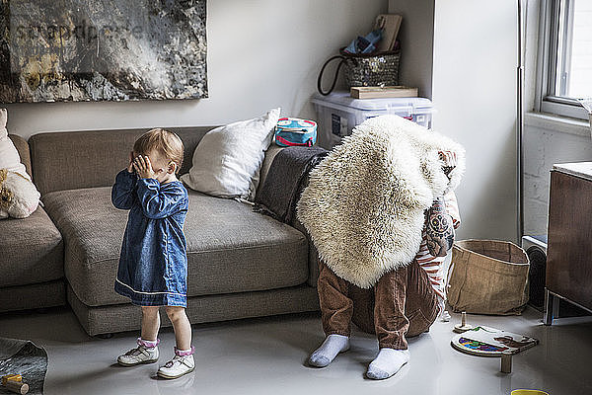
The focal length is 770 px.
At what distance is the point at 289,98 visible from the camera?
4.42m

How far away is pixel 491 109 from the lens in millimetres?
4164

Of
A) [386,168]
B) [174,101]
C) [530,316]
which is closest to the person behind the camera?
[386,168]

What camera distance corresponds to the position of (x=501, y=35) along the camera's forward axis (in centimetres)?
409

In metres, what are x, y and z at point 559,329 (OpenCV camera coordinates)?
(1.11, 0.56, 3.26)

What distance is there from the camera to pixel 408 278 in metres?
2.96

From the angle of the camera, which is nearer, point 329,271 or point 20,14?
point 329,271

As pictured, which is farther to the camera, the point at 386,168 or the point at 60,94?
the point at 60,94

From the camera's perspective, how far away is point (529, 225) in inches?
164

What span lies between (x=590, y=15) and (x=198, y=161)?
6.86ft

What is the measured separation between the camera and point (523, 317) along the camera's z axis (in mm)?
3393

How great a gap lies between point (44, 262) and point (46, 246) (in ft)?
0.22

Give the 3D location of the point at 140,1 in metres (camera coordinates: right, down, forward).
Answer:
(-0.81, -1.02, 4.01)

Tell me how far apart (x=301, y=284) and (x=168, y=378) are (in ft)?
2.62

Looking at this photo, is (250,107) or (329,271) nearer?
(329,271)

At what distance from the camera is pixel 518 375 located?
2.79m

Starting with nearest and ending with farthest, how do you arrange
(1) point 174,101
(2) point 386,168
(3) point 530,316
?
1. (2) point 386,168
2. (3) point 530,316
3. (1) point 174,101

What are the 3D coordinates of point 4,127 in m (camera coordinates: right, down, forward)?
(-1.41, -0.34, 3.75)

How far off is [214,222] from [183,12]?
135cm

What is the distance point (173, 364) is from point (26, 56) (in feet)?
6.42

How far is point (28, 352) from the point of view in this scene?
2924 mm

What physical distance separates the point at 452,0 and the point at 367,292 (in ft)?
5.75

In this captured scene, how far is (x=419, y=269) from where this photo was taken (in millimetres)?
2967
